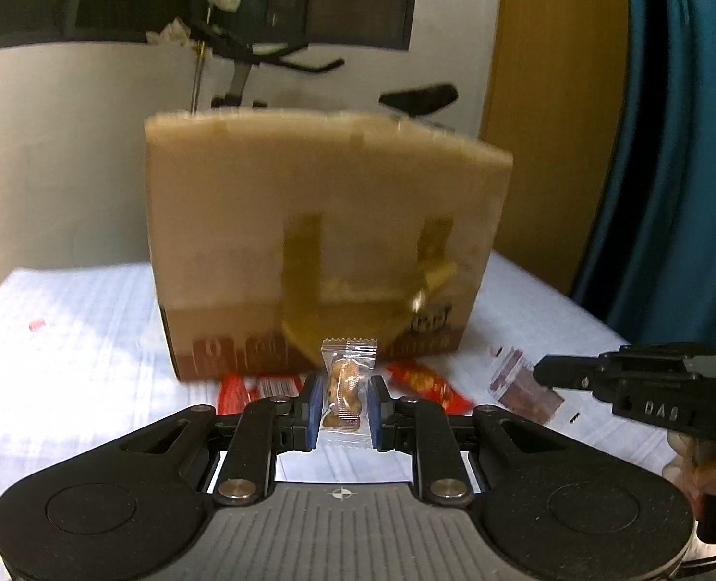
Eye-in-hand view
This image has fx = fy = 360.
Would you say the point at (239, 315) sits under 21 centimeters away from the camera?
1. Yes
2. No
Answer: 2
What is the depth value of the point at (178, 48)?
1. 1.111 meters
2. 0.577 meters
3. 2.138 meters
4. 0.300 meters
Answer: 1
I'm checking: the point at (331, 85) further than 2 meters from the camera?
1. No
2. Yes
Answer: 1
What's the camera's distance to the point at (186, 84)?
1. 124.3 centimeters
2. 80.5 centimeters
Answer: 1
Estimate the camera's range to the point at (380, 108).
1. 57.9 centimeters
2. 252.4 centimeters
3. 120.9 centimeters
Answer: 3
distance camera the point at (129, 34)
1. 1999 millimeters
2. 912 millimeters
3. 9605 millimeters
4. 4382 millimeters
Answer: 2
